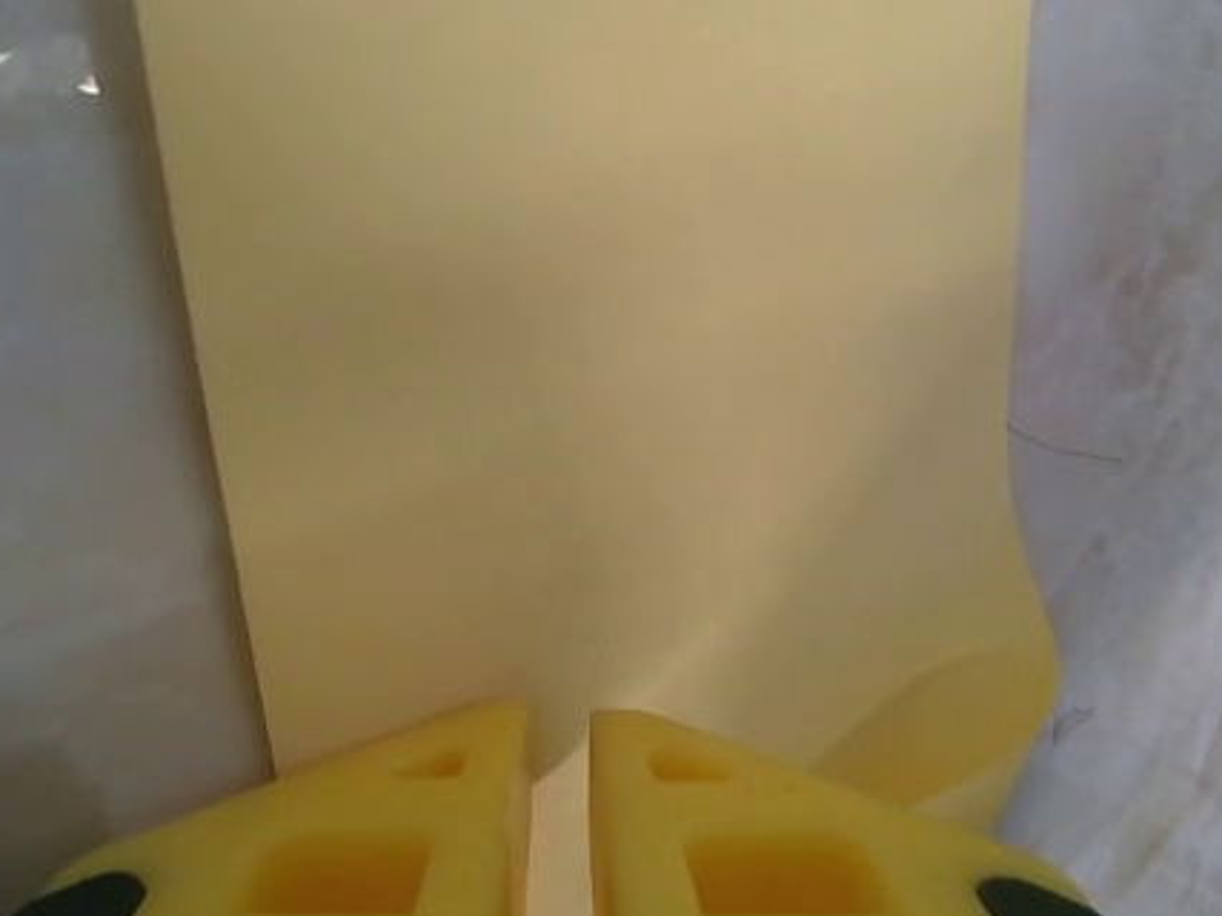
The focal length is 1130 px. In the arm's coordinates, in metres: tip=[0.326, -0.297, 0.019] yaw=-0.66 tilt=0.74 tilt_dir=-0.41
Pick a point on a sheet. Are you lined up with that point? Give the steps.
Sheet: at (602, 284)
Where the gripper would land if lowered vertically: (537, 742)
Error right in the image ≈ 0.006 m
Error up in the image ≈ 0.039 m
Image right, in the arm's axes = (cos(yaw), sin(yaw)) = (cos(-0.66), sin(-0.66)) = (0.790, -0.613)
Image up, in the arm's axes = (-sin(yaw), cos(yaw)) = (0.613, 0.790)
Move = error right × image right + error up × image up = 0.006 × (0.790, -0.613) + 0.039 × (0.613, 0.790) = (0.029, 0.027) m
Goal = tip + move = (0.326, -0.297) + (0.029, 0.027) = (0.355, -0.270) m
Length of the move = √(0.029² + 0.027²) = 0.040 m
Lined up (within 0.02 m)? 0.040 ≥ 0.02, so no
